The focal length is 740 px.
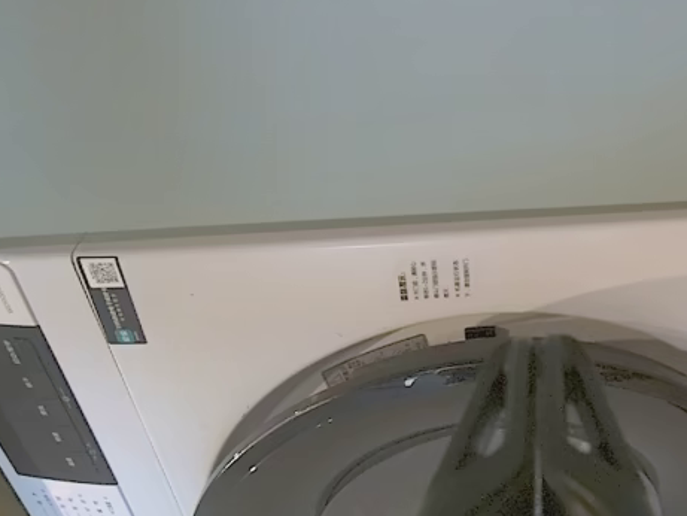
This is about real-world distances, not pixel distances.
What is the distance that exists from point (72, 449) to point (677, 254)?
1.439ft

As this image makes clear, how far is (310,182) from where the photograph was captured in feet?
1.410

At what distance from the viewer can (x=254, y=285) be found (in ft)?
1.541

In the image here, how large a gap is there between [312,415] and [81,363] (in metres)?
0.152

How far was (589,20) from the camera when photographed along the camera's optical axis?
362mm

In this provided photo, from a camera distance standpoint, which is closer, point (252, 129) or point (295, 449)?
point (252, 129)

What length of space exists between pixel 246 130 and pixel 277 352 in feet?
0.502

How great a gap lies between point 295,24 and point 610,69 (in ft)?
0.538

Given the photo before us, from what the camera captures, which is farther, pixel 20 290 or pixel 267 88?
pixel 20 290

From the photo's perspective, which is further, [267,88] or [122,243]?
[122,243]

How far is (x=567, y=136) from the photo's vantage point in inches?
15.62

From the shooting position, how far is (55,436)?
569 mm

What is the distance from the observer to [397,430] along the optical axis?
49.5 centimetres

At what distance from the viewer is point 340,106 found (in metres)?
0.404

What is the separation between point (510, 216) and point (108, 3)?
0.235 meters

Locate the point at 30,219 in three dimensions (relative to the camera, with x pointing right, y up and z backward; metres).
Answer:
(-0.168, 0.021, -0.460)

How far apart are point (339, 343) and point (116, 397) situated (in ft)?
0.505

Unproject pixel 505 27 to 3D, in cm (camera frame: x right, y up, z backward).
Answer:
(8.2, 11.9, -37.0)

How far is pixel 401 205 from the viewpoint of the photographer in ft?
1.416

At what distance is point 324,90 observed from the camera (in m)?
0.401

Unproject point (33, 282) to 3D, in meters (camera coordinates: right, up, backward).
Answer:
(-0.177, -0.015, -0.489)
